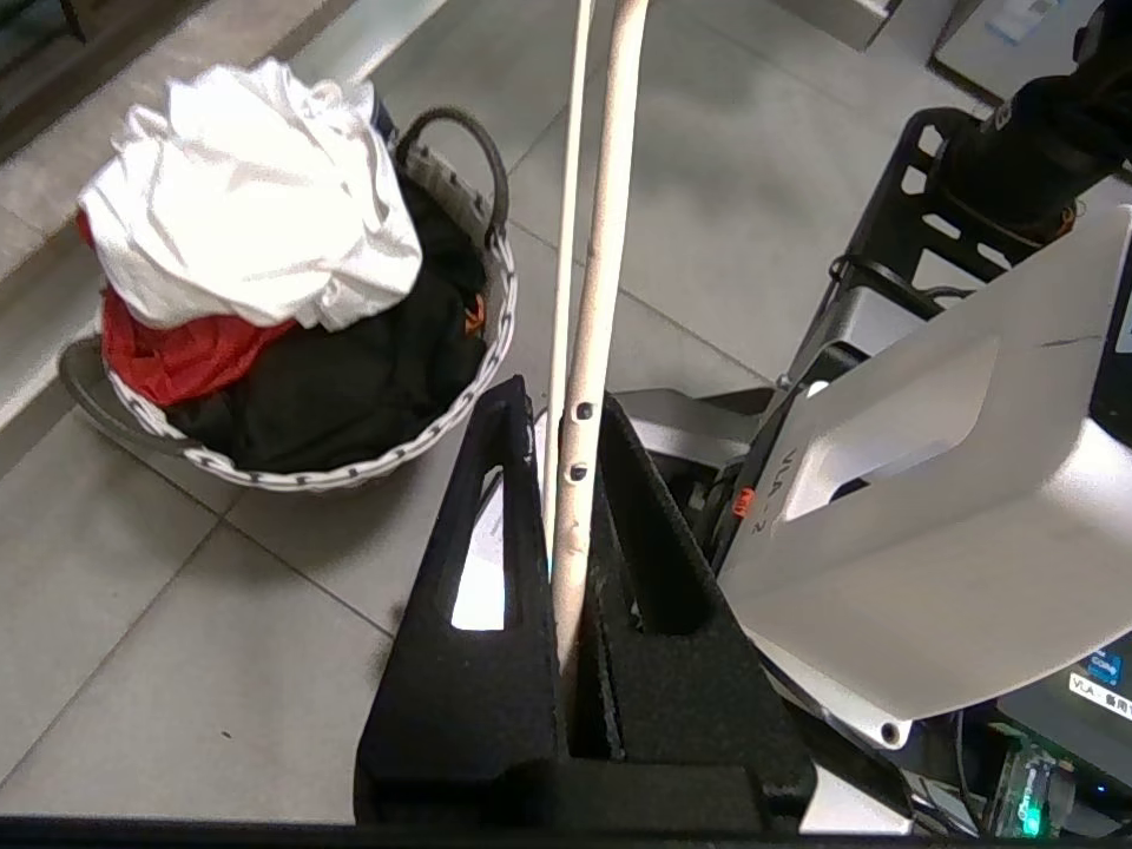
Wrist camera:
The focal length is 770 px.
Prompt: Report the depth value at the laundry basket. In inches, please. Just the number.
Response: 29

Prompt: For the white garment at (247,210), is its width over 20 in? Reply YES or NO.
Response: NO

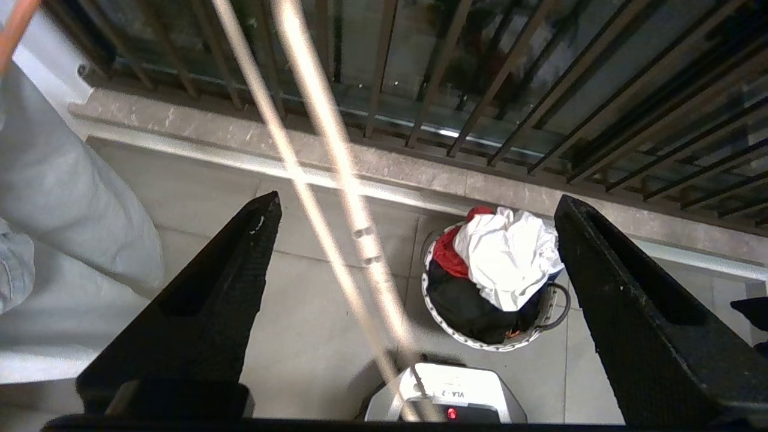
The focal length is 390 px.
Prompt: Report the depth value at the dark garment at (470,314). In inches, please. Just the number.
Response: 42

